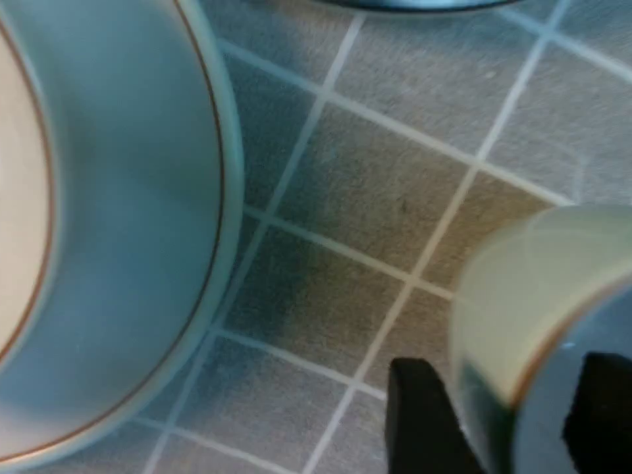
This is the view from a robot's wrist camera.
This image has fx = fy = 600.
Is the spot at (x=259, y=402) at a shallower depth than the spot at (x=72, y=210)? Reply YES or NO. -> NO
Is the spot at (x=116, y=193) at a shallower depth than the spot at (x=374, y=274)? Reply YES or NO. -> YES
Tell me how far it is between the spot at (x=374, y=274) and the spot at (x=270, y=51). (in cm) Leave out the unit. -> 7.2
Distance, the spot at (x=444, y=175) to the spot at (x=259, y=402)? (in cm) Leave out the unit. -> 9.2
